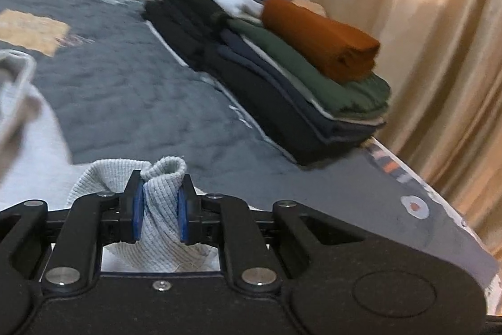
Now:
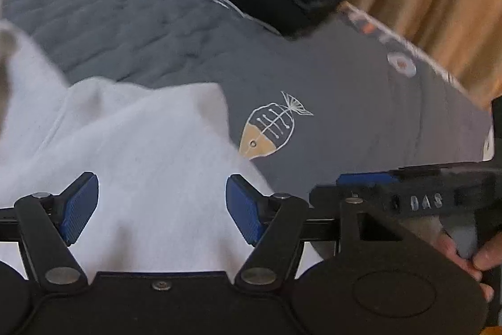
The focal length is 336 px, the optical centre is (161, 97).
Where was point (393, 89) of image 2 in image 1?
[396, 232]
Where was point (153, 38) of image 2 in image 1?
[168, 143]
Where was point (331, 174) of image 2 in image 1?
hidden
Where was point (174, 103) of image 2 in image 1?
hidden
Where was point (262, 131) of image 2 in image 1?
hidden
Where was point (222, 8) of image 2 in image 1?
[245, 127]
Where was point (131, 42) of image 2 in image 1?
[146, 141]
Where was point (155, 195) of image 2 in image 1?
hidden
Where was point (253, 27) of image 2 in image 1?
[270, 151]
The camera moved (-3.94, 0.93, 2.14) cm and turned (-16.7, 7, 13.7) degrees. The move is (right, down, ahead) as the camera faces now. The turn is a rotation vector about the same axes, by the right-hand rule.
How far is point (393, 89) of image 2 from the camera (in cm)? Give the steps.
Match in image 1: (396, 232)
Lens distortion: too large to triangulate
Depth by eye ≈ 47.6 cm
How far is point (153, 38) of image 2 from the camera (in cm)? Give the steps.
Match in image 1: (168, 143)
Lens distortion: small
Corrected for the turn = (168, 143) rotated by (16.7, -7, -13.7) degrees = (126, 47)
Parallax in x = 126 - 153 = -27 px
Pixels from centre = 126 - 161 = -35 px
Depth = (focal length * move right - pixels from centre * move ahead) / parallax = (336 * (-3.94) - (-35) * 2.14) / (-27) = (-1323.84 - (-74.9)) / (-27) = -1248.94 / (-27) = 46.3 cm
